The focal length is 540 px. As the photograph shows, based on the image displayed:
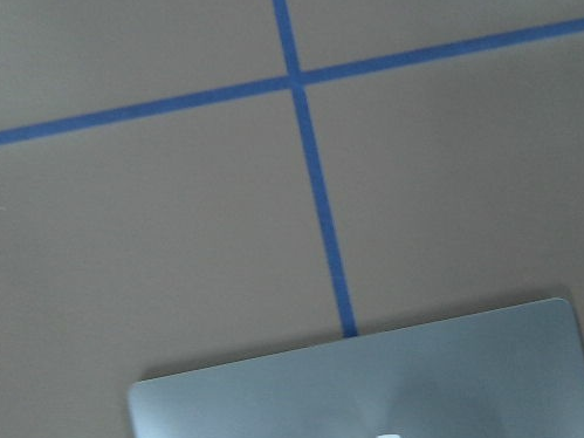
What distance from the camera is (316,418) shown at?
357mm

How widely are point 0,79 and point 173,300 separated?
7.79 inches

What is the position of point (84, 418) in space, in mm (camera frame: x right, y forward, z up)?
(-140, 366, -135)

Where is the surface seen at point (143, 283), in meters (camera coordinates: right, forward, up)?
(-0.102, 0.372, -0.045)

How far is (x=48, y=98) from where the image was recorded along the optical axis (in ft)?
1.248

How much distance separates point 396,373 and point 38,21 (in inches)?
13.65

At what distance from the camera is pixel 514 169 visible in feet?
1.232

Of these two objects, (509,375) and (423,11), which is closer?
(509,375)

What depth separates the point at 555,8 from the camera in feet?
1.256

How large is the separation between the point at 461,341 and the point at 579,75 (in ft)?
0.665

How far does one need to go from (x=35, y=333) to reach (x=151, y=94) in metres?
0.182

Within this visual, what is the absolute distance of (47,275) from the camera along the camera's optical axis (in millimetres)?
373

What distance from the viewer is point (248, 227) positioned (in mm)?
374

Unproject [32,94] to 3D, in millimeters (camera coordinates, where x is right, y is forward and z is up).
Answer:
(-182, 380, 87)

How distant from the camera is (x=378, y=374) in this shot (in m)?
0.358

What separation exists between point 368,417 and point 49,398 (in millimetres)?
215

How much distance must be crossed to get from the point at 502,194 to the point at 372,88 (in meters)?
0.116

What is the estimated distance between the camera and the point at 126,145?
37.8 centimetres

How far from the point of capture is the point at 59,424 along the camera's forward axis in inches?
14.40
